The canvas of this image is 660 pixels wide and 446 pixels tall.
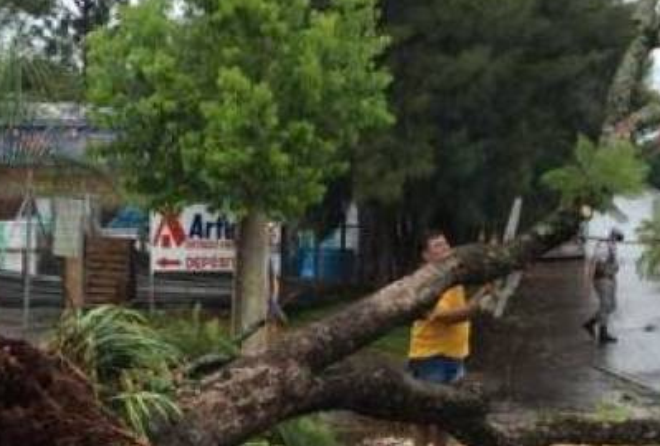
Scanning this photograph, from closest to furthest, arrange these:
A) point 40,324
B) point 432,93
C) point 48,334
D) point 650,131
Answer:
point 48,334, point 650,131, point 40,324, point 432,93

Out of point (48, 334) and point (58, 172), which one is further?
point (58, 172)

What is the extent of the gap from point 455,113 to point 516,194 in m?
3.57

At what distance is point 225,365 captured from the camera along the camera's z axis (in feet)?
34.0

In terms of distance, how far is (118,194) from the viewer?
1734cm

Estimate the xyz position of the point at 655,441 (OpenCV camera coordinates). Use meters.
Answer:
(2.65, 1.79, 12.05)

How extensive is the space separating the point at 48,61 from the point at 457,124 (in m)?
8.59

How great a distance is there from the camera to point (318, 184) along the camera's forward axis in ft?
48.8

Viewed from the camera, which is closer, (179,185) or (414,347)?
(414,347)

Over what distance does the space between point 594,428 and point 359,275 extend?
62.7 feet

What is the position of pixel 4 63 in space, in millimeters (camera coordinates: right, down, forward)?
(-3733, -1835, 16614)

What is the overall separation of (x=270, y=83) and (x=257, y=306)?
108 inches

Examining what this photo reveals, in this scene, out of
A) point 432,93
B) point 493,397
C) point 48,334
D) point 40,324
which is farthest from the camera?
point 432,93

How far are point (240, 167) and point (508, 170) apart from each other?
12842 mm

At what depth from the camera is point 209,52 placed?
1456cm

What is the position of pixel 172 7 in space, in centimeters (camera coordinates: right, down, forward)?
(-166, -227, 1542)

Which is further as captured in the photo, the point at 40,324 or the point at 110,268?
the point at 110,268

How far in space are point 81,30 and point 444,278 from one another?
5878cm

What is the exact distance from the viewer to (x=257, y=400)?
9.37 metres

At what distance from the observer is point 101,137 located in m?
18.5

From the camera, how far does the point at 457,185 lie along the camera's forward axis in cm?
2597

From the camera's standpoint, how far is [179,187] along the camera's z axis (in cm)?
1507

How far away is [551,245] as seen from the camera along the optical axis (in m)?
12.3
